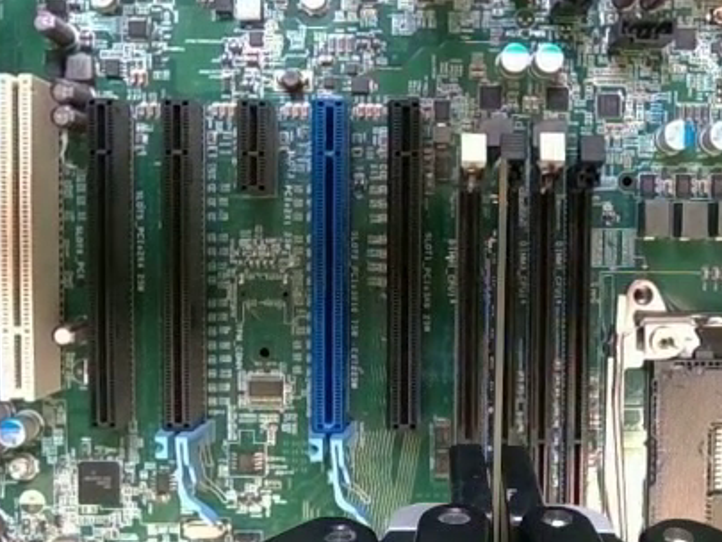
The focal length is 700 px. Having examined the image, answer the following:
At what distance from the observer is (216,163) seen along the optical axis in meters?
0.20

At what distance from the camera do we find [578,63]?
0.19 metres

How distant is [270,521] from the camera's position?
0.675 ft

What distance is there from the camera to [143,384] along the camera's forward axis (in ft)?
0.68

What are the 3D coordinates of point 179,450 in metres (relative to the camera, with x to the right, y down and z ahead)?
(-0.047, 0.047, 0.191)

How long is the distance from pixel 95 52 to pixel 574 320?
0.508 feet

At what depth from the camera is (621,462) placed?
0.18 m

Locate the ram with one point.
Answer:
(498, 334)

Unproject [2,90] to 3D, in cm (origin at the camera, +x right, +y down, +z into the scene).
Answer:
(-9.2, -4.7, 19.1)

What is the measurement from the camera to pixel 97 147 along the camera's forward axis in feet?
0.64

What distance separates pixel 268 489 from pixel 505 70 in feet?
0.45

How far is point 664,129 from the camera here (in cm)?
18.6

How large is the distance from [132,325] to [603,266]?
5.31 inches

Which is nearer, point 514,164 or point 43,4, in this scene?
point 514,164

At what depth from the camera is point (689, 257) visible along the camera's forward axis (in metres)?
0.19

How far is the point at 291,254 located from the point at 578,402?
0.300 ft
